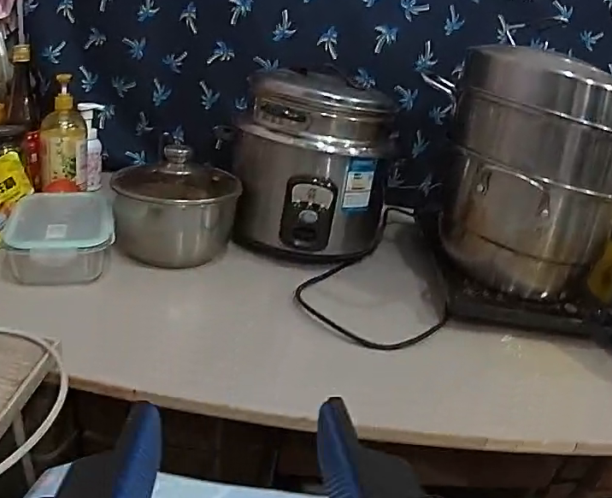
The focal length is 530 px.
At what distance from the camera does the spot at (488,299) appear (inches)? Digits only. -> 27.0
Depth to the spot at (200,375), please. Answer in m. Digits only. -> 0.518
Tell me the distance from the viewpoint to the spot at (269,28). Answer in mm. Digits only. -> 903
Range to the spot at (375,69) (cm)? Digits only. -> 92.4
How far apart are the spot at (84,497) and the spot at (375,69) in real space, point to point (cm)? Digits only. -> 94.0
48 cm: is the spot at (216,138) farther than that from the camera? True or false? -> true
